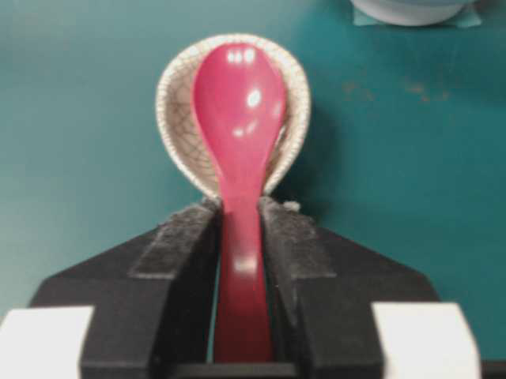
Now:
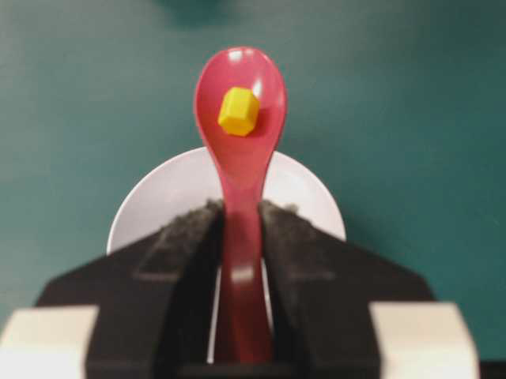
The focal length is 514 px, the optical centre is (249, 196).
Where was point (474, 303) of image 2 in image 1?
out of view
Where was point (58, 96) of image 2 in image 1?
out of view
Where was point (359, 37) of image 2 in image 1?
out of view
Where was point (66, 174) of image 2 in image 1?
out of view
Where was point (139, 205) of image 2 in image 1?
out of view
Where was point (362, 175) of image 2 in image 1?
out of view
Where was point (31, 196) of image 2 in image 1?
out of view
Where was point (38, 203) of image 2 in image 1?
out of view
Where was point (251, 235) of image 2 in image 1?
moved
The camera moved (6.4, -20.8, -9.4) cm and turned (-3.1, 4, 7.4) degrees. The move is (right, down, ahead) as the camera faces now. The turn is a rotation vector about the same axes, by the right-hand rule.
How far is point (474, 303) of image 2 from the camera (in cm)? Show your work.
Match in image 1: out of view, so can't triangulate
Estimated depth ≈ 37.1 cm
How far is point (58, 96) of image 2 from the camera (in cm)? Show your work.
Match in image 1: out of view, so can't triangulate
Estimated depth ≈ 50.0 cm
